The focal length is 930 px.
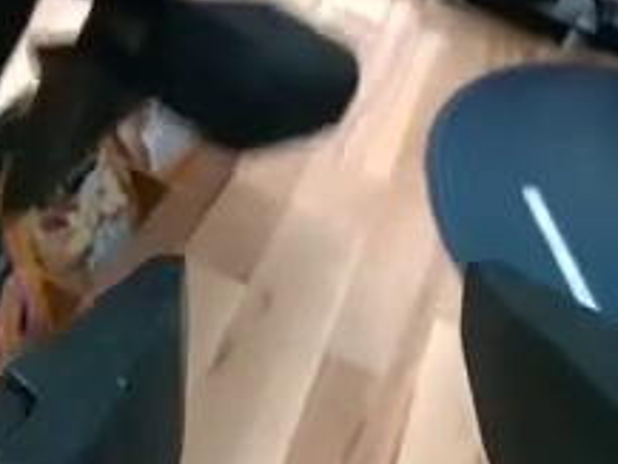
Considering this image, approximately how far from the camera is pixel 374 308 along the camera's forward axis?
18.29 inches

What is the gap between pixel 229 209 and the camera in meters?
0.486

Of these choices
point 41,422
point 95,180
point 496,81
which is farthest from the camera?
point 496,81

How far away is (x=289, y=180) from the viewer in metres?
0.516

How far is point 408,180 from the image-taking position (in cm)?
54.9

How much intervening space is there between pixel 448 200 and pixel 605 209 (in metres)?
0.108

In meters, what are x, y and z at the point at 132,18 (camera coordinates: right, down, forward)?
(-0.048, -0.058, 0.244)

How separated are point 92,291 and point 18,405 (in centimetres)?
30.6

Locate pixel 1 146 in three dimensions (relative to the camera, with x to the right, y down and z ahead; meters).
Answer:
(-0.105, -0.029, 0.308)

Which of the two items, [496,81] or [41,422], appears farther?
[496,81]

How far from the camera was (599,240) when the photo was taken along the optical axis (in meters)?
0.551

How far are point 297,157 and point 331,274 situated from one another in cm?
9.1

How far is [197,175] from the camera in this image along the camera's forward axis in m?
0.441

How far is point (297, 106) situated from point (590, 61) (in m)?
0.542

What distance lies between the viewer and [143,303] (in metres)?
0.091

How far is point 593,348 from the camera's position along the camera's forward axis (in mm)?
82

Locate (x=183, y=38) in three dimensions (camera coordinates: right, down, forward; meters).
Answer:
(-0.032, -0.050, 0.231)

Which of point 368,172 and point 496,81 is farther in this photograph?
point 496,81

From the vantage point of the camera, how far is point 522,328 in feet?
0.297

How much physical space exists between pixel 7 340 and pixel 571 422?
0.278 metres

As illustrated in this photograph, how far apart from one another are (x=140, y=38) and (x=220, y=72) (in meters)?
0.030

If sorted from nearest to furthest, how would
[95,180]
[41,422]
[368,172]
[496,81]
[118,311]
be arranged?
[41,422] < [118,311] < [95,180] < [368,172] < [496,81]
